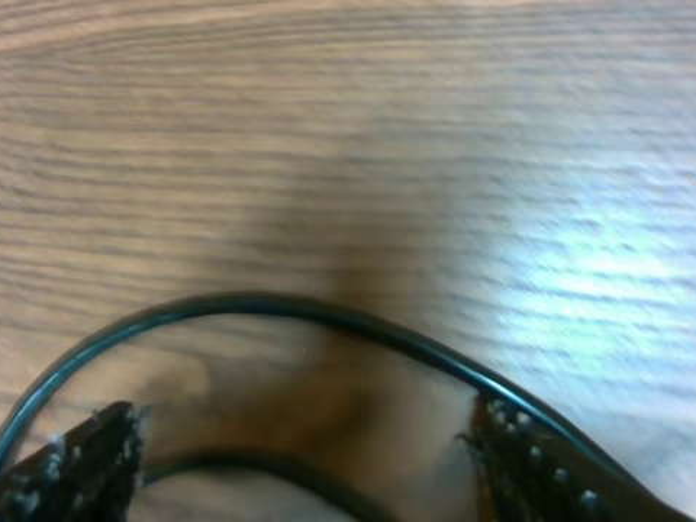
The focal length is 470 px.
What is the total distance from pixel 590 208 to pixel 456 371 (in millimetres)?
45

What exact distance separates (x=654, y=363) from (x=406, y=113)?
2.95 inches

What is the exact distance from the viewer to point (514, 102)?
0.11m

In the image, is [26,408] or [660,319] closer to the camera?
[660,319]

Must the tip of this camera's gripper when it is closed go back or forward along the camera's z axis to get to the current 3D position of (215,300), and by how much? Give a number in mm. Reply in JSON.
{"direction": "forward", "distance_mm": 21}

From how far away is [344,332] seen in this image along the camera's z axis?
109 millimetres

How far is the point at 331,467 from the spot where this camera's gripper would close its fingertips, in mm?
17

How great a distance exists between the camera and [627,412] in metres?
0.10

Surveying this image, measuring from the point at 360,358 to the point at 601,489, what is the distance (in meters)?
0.05

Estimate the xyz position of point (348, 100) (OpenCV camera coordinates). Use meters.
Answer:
(0.000, -0.039, 0.116)

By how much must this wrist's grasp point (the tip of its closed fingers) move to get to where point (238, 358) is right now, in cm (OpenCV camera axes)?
(-1.9, -1.0, 1.8)

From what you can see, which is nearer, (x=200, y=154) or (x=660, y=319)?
(x=660, y=319)

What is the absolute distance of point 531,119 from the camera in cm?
10.9

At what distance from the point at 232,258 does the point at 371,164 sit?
1.62 inches

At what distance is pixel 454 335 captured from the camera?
10.5 cm

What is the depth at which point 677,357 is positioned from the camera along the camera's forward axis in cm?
9.8

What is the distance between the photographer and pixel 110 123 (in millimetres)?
128

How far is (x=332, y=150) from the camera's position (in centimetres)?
11.6

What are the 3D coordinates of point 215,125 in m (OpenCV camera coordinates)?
(-0.035, -0.036, 0.122)

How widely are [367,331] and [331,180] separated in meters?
0.04

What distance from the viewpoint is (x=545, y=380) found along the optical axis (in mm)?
101

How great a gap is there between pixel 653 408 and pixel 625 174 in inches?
1.90

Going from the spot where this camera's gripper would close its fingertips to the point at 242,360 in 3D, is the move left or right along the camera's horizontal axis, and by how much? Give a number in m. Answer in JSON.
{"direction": "left", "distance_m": 0.018}

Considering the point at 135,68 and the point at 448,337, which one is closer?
the point at 448,337

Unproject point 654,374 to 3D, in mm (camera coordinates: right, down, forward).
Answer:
(61, 23, 98)
